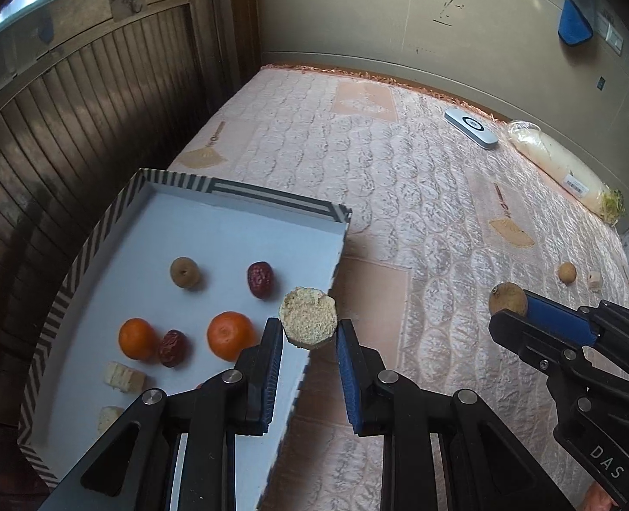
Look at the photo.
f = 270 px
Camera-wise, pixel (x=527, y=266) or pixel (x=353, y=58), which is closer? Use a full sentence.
Comparing pixel (x=527, y=266) and pixel (x=353, y=58), the smaller distance from the camera belongs to pixel (x=527, y=266).
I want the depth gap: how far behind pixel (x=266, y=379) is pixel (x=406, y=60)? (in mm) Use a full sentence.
The difference in camera distance, pixel (x=406, y=60) minus pixel (x=266, y=379), is 446 millimetres.
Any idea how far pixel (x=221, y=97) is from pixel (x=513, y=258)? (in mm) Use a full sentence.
A straight line from pixel (x=221, y=97) to pixel (x=513, y=258) would be 670 millimetres long.
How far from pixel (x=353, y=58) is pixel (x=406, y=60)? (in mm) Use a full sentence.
Measured in 3D, the distance from pixel (x=406, y=60) to pixel (x=353, y=58) is 141 millimetres.
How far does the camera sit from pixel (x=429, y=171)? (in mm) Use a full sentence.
The range from the camera to pixel (x=429, y=171) is 293 millimetres.
